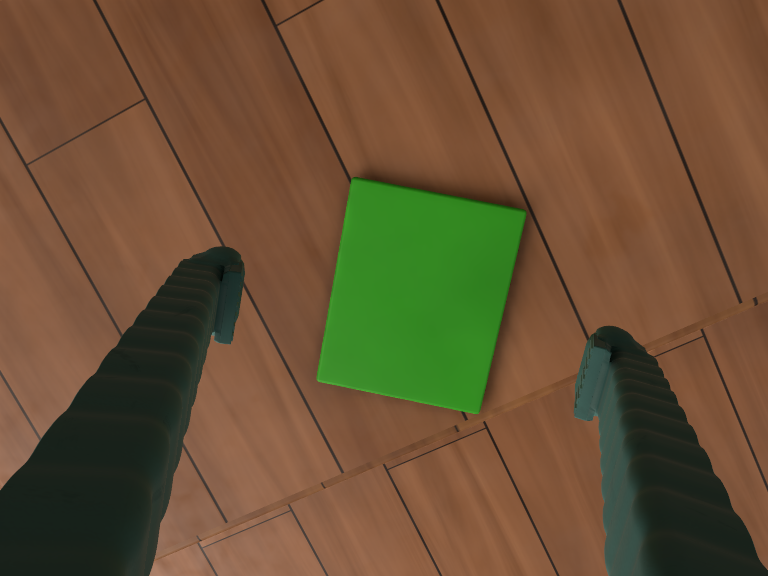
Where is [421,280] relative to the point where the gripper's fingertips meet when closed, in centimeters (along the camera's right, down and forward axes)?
(1.3, -2.7, 9.3)

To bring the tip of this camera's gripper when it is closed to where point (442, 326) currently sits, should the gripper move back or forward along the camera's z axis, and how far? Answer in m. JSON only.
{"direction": "forward", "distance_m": 0.097}

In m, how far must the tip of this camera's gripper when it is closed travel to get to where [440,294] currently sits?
0.099

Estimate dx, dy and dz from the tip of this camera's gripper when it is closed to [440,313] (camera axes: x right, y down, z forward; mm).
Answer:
(28, -2, 96)

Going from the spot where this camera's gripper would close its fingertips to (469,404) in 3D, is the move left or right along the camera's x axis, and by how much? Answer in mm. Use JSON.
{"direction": "right", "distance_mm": 51}

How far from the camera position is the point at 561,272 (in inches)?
15.55

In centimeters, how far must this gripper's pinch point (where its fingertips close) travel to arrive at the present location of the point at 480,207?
12.6

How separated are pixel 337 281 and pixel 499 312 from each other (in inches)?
4.85

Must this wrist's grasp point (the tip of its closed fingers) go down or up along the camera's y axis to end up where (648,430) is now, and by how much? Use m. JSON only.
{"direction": "down", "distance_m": 0.022}

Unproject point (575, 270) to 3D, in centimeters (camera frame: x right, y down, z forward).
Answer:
(14.2, -1.3, 39.4)

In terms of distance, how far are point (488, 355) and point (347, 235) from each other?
139 mm

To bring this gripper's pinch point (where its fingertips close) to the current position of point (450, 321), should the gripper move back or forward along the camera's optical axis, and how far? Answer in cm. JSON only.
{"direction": "forward", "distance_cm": 9.6}

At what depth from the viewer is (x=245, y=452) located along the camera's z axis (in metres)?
0.435

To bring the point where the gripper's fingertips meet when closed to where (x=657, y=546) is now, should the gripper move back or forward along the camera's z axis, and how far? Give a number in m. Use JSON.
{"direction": "back", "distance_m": 0.200}

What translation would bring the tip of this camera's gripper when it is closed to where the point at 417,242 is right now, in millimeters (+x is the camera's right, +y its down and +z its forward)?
(10, -55, 88)

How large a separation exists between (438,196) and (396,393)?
0.502 ft

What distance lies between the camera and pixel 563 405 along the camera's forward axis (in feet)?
1.688

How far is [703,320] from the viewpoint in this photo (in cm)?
39.4

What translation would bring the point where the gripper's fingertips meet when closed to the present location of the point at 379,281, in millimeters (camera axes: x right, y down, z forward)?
(-18, -26, 95)

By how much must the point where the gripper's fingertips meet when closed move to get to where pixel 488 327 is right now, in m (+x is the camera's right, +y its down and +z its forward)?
(0.064, 0.008, 0.095)
